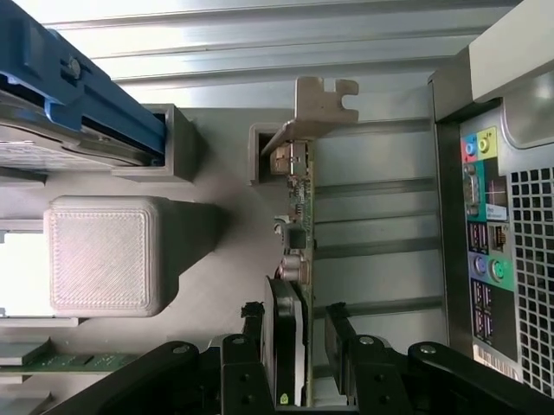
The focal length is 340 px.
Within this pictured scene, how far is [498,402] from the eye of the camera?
0.076 meters

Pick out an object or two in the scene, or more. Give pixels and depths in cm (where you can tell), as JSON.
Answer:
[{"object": "dark green card", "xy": [299, 220]}, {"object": "pale metal end bracket", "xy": [323, 107], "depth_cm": 9.8}, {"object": "blue caddy", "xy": [77, 95], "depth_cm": 9.6}, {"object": "grey printed block", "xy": [105, 255], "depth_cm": 7.7}]

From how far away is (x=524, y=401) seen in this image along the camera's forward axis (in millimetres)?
75

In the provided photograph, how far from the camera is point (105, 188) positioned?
214 millimetres

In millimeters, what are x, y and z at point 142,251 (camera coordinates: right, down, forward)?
(-30, 9, 77)

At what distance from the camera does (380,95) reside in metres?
0.224

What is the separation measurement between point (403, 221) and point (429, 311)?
0.206 feet

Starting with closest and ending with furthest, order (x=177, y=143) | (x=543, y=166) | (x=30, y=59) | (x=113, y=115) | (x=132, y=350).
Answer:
(x=30, y=59)
(x=113, y=115)
(x=543, y=166)
(x=177, y=143)
(x=132, y=350)

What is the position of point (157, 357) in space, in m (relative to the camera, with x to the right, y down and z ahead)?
(-0.033, 0.041, 0.095)

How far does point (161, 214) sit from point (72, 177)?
168 mm

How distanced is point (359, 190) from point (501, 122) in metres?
0.086

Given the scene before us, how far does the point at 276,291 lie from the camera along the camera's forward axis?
15.3 centimetres

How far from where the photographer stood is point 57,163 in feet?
0.556

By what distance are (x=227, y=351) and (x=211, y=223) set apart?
10.7 centimetres

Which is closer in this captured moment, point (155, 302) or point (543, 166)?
point (155, 302)

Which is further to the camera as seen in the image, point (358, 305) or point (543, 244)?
point (358, 305)

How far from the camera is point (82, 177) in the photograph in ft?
0.698

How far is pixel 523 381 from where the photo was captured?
170 millimetres
